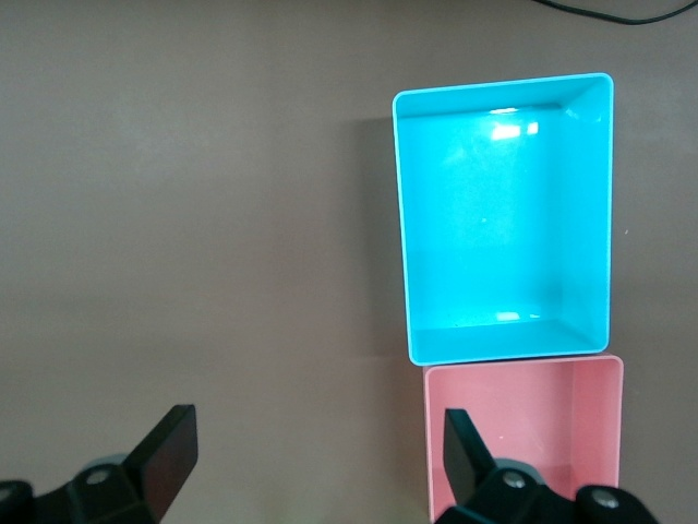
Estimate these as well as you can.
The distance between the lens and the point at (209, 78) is 22.1 inches.
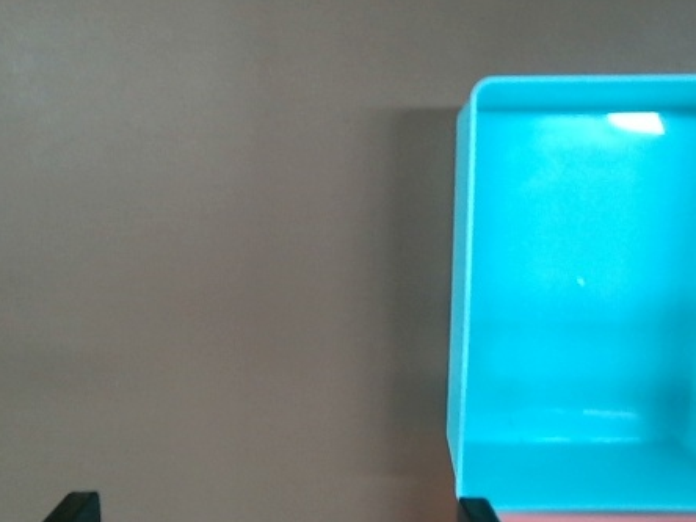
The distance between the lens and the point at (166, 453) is 21.9 inches.
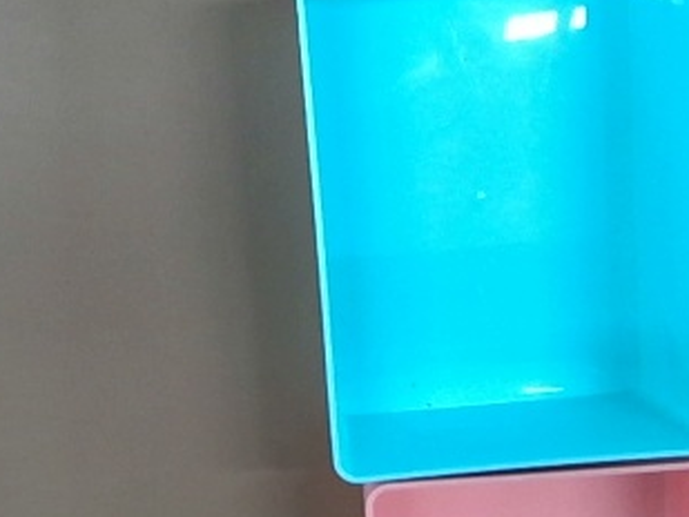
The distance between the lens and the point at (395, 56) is 23.8 inches.
